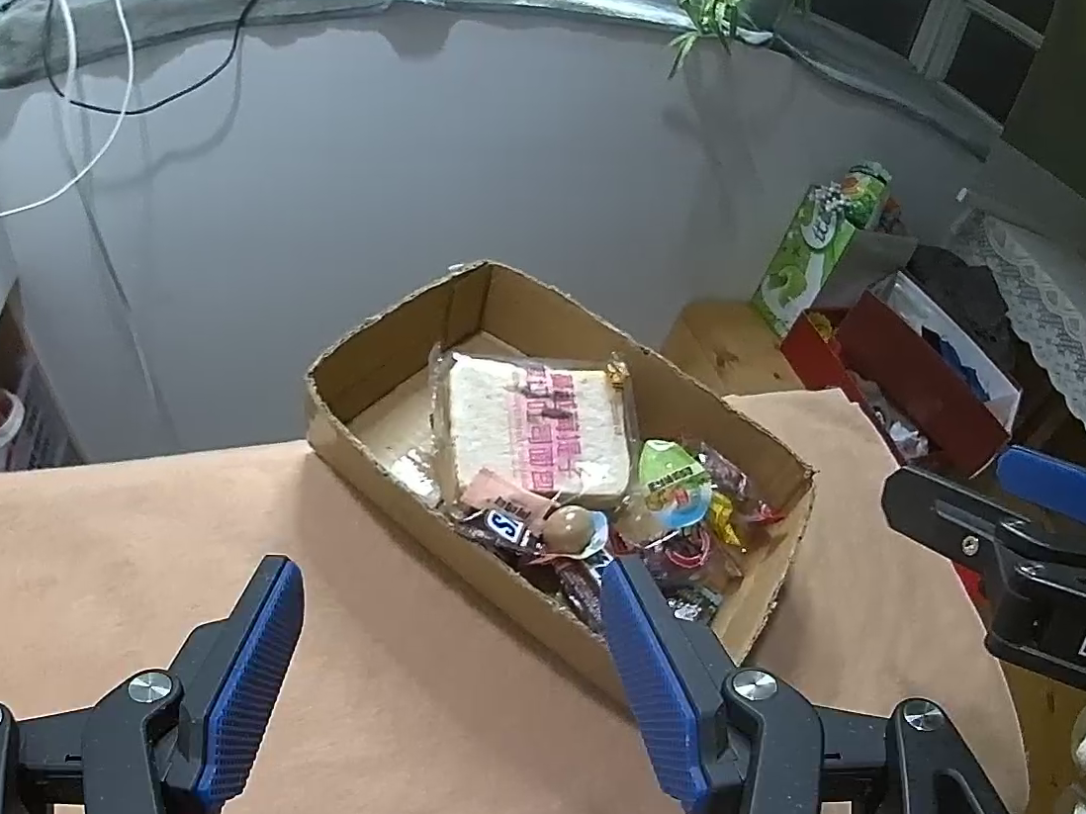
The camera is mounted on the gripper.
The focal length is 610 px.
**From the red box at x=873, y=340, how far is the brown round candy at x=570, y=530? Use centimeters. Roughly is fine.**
70

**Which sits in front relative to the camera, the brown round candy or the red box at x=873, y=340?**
brown round candy

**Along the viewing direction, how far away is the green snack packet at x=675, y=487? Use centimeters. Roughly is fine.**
31

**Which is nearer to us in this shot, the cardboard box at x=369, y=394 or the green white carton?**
cardboard box

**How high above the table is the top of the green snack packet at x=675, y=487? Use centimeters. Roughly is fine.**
5

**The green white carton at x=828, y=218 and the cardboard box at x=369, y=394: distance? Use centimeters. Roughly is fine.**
77

